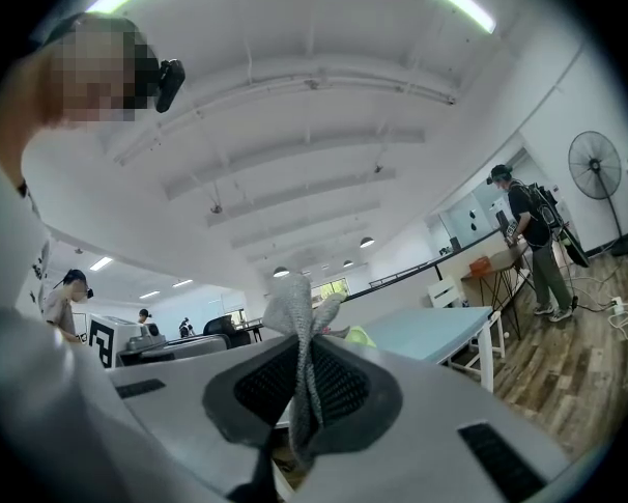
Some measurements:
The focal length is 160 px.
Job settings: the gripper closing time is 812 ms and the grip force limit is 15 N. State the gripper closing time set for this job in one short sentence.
The gripper closing time is 812 ms.
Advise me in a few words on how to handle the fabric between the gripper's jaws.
Pinch gently and avoid snagging it.
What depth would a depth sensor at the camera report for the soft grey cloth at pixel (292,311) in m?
Estimated at 0.10m.
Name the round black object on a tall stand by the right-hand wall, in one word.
Fan
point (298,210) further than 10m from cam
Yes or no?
no
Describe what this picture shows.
A fisheye view of a gripper holding a grey cloth in a white-walled room with tables, a wooden floor and several people, some wearing headgear.
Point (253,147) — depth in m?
Roughly 2.27m.
